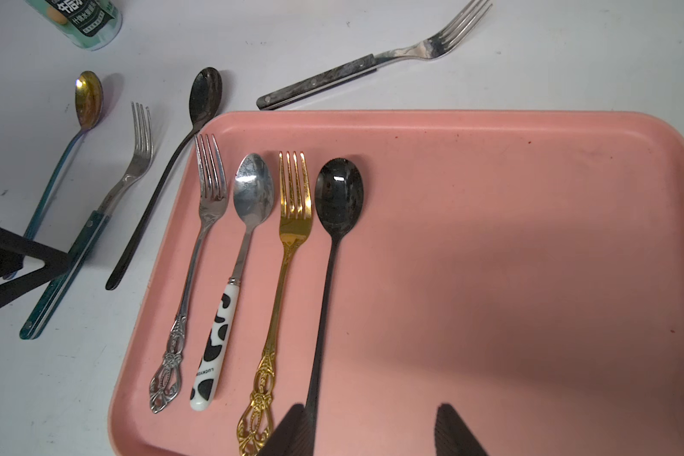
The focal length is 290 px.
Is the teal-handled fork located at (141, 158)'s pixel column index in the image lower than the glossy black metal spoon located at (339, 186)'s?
Yes
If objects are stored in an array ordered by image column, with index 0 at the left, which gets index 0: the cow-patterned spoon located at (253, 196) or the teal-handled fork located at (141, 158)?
The teal-handled fork
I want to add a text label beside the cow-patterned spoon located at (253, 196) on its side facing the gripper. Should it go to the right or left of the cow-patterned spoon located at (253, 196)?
Right
